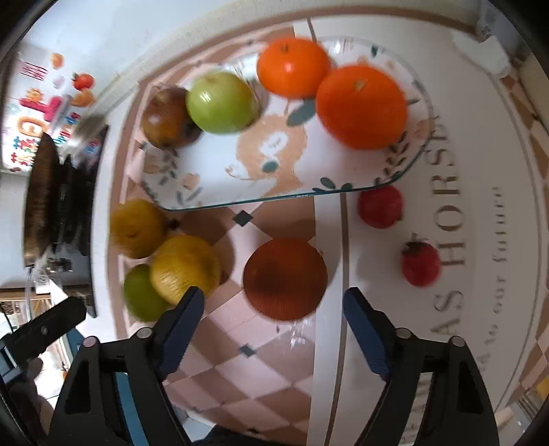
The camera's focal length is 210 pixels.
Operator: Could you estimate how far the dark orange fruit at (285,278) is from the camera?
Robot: about 11.2 cm
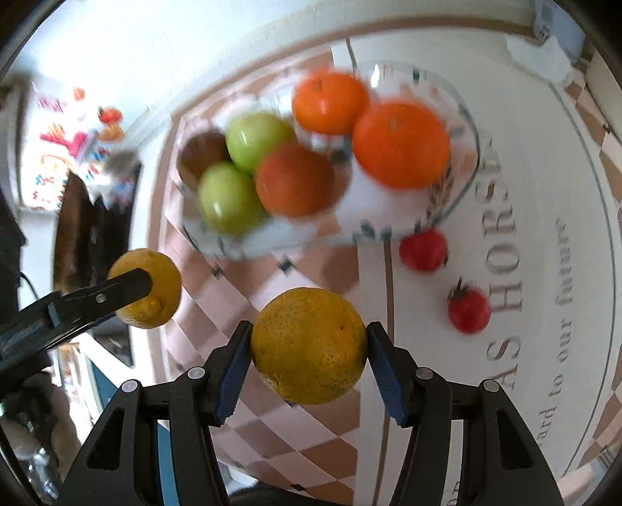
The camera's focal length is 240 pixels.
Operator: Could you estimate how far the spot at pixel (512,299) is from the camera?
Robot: about 12.3 cm
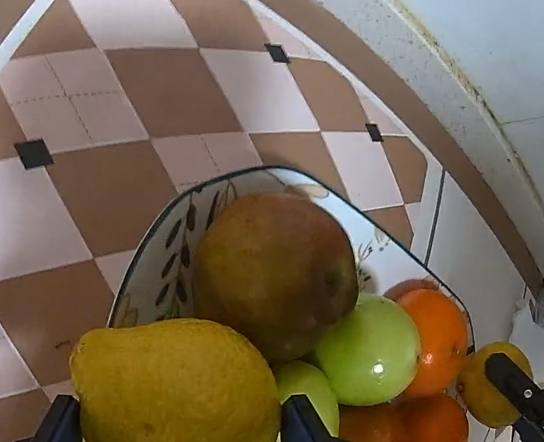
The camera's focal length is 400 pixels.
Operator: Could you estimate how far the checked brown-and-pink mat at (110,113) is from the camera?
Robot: about 16.6 cm
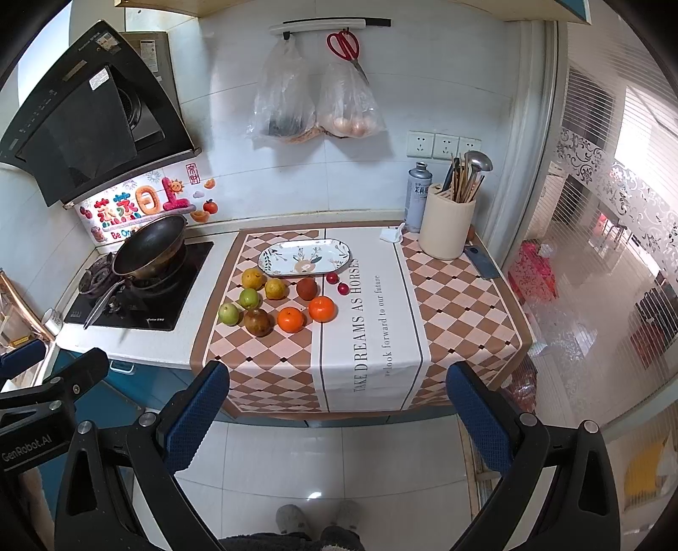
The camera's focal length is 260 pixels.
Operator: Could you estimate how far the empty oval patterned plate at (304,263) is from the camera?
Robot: about 78.2 cm
